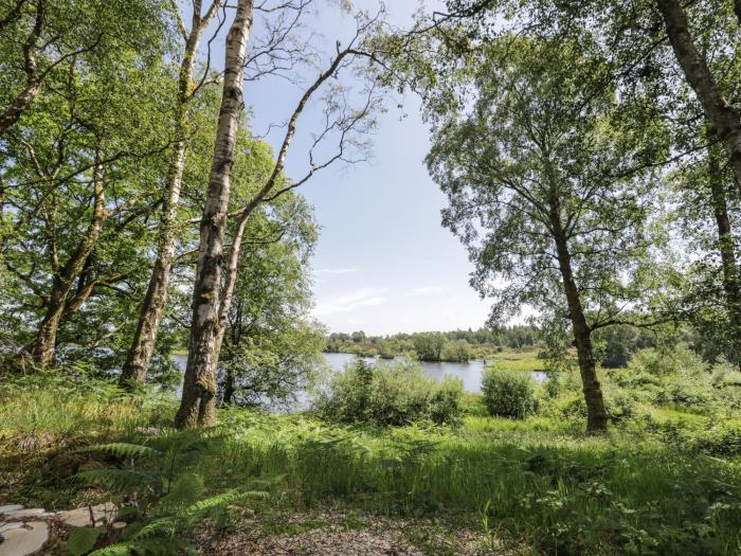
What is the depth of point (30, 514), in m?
2.311
